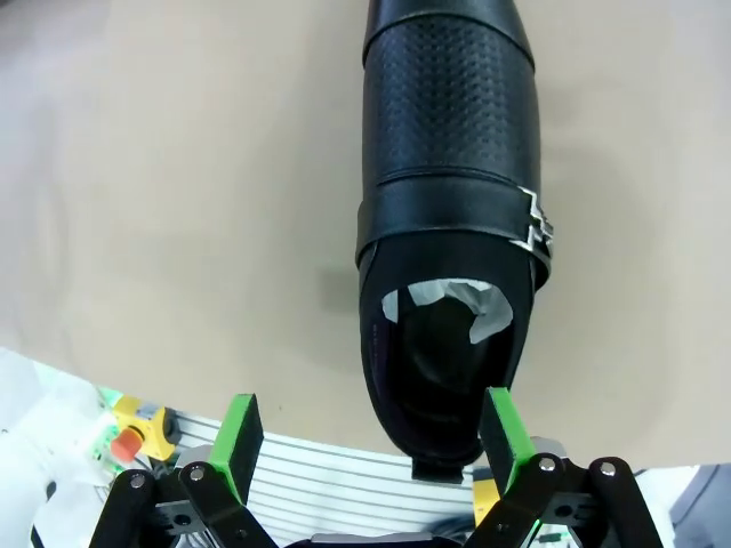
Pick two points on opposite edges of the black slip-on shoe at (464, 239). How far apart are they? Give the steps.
Actual size ≈ 7.9 cm
Endpoints: (358, 239), (552, 239)
Size in pixels = 552 − 358 = 194 px
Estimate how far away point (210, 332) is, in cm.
28.5
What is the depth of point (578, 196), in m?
0.209
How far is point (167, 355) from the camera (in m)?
0.301
